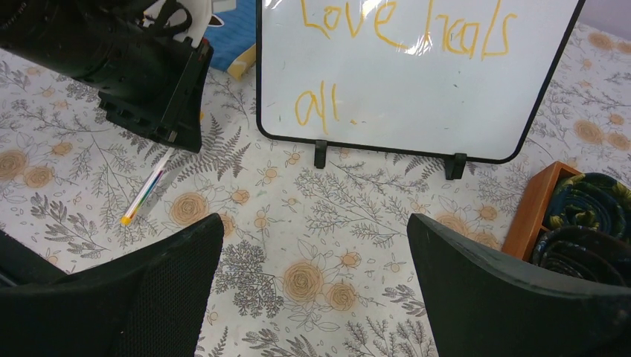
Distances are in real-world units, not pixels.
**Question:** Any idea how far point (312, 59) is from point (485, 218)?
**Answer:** 26.3 cm

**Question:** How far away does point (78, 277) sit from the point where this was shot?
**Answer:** 7.7 cm

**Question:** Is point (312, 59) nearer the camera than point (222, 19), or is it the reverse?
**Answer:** point (312, 59)

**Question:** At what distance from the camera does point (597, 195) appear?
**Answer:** 33.5 cm

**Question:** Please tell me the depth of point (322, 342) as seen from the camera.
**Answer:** 30.2 cm

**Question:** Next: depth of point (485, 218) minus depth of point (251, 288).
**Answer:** 4.9 cm

